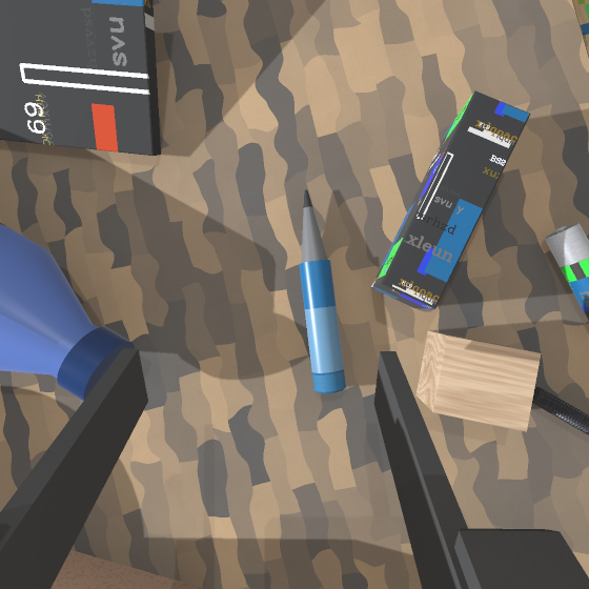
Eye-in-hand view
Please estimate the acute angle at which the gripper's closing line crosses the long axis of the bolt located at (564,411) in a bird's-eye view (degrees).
30
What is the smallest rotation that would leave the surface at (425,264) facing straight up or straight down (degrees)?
0
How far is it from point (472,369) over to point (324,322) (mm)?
64
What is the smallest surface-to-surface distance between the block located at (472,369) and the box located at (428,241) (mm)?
13
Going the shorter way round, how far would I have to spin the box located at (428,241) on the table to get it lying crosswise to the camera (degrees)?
64
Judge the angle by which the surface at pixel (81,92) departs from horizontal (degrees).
25
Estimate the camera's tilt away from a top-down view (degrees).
5
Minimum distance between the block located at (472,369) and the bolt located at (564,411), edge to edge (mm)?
11
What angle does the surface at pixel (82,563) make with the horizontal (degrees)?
90
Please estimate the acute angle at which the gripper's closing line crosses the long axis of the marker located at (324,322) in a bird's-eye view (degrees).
83
